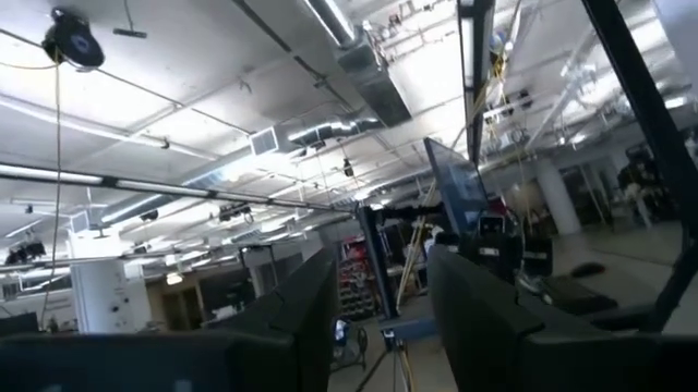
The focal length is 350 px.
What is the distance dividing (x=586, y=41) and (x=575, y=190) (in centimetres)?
158.0

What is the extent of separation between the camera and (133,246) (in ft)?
14.867

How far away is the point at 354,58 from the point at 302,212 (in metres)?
2.590

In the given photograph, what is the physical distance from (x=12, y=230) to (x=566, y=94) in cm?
652.1

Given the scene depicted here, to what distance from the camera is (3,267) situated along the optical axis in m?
4.045

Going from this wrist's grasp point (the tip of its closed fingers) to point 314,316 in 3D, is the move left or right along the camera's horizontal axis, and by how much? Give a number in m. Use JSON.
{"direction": "left", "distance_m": 0.017}

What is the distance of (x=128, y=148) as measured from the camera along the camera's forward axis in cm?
333.9

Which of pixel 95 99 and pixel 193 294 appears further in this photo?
pixel 193 294

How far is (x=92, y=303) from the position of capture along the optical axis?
4127 millimetres

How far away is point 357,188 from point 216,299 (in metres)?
2.285

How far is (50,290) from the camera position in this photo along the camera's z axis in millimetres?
4184

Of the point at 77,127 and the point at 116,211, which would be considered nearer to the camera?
the point at 77,127

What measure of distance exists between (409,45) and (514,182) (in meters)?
2.124

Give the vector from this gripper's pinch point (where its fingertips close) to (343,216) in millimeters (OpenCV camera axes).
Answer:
(-132, 208, 4678)

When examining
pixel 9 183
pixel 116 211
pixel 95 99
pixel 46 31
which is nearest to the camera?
pixel 46 31

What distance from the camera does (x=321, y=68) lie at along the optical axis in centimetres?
307.2

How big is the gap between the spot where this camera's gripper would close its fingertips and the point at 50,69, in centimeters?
303.5

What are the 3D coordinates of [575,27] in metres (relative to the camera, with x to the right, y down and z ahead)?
(2.181, -1.678, 3.410)

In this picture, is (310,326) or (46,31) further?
(46,31)

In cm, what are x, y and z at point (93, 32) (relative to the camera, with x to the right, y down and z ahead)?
(-155.0, -100.3, 209.1)

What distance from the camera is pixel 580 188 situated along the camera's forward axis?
392.9 cm

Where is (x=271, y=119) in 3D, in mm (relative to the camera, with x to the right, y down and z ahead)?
(-831, -824, 3624)

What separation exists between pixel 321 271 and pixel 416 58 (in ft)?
11.205

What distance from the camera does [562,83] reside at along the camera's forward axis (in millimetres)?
4035

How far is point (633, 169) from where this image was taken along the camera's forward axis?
149.32 inches

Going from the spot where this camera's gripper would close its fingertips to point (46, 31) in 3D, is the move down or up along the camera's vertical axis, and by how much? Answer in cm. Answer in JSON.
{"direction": "up", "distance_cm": 99.1}

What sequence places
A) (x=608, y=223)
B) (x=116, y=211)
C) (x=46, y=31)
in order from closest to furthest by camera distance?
(x=46, y=31) < (x=608, y=223) < (x=116, y=211)
